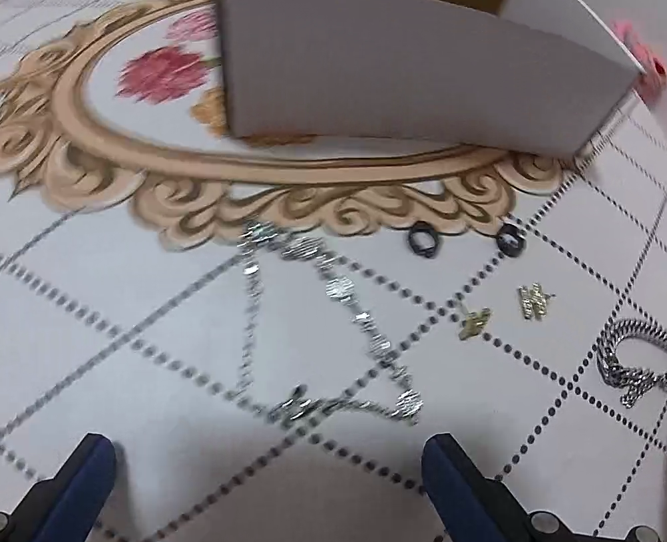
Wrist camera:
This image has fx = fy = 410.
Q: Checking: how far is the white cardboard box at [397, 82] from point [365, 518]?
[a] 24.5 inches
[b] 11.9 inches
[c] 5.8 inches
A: c
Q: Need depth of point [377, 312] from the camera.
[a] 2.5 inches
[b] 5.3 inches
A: b
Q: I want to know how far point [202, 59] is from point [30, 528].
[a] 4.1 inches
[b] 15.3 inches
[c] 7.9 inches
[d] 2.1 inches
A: c
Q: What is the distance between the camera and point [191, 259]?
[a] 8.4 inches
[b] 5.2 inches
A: b
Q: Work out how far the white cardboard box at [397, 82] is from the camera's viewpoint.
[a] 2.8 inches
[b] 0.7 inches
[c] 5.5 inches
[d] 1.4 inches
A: c
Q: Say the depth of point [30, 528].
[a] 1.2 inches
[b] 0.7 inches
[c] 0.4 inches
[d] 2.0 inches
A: d
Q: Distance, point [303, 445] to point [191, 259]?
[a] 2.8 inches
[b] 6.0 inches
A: a
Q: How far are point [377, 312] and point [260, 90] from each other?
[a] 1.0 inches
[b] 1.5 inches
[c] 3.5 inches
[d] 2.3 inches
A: c
